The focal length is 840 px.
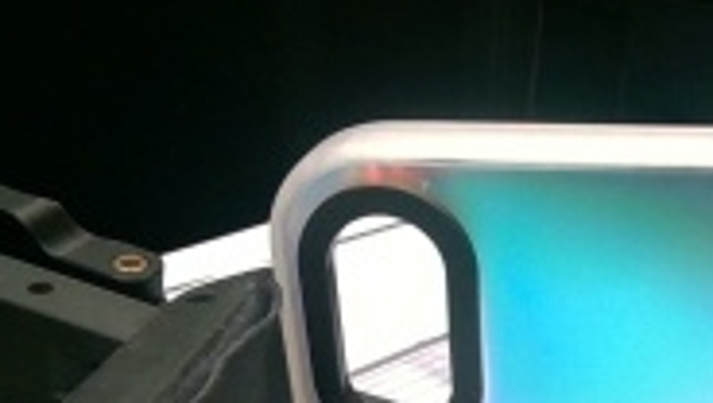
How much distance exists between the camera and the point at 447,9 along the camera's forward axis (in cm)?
137.9

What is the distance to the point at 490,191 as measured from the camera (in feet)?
0.264

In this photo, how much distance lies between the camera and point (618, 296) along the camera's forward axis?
80 mm

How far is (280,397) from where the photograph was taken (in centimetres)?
8.9

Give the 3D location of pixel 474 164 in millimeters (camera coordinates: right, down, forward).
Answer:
(11, -4, 80)

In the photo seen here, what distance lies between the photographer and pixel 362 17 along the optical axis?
1266 mm

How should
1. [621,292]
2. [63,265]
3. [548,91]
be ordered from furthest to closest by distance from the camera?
[548,91], [63,265], [621,292]

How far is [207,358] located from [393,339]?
1.223 ft

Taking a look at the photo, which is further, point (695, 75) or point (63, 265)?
point (695, 75)

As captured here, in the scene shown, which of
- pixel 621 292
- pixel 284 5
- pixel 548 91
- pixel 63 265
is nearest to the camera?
pixel 621 292

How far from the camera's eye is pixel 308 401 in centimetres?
9.3

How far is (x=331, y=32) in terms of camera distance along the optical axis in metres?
1.236

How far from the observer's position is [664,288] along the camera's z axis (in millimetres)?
78

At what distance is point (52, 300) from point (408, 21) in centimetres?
123.2

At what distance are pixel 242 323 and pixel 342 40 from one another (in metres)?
1.194

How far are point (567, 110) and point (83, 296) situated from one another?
1.559m

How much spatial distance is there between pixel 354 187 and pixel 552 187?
20 mm

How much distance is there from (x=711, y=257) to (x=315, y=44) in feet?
3.845

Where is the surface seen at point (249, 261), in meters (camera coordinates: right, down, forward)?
(-0.060, 0.037, 0.522)

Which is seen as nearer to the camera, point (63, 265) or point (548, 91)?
point (63, 265)

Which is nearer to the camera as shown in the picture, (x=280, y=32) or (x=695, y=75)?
(x=280, y=32)

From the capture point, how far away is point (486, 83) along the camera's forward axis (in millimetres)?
1449

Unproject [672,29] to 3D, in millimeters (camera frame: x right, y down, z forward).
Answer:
(614, -340, 1584)
